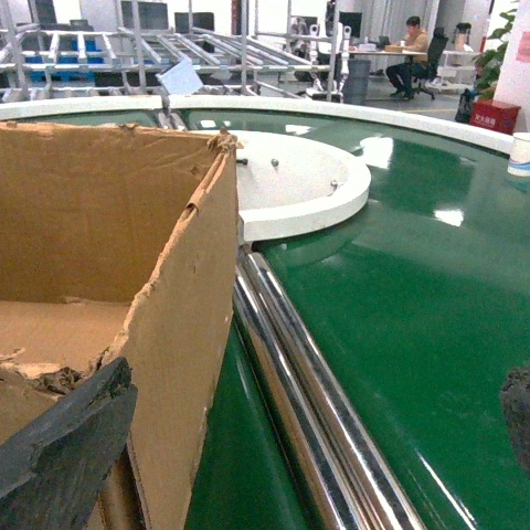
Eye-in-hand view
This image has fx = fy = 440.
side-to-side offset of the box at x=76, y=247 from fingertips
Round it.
Estimate: 22 cm left.

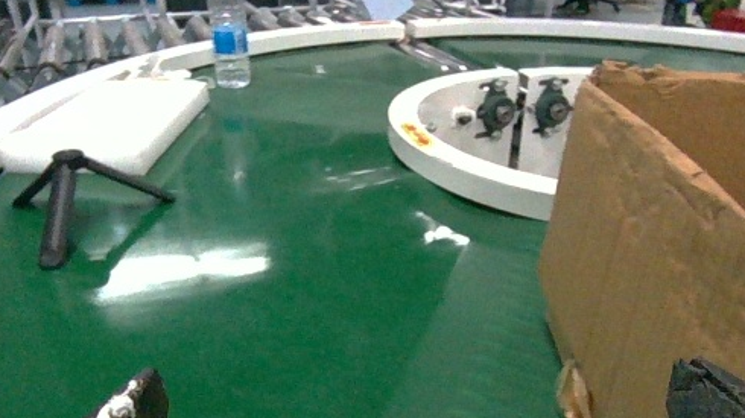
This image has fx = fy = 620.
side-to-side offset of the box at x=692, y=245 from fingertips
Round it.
Estimate: 12 cm right.

